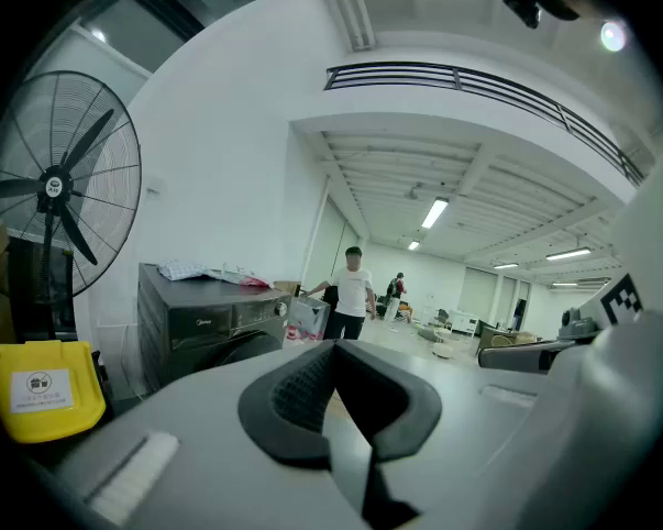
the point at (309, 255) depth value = 2.40 m
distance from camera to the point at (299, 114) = 1.29 m
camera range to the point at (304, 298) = 2.26 m
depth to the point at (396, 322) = 4.97 m
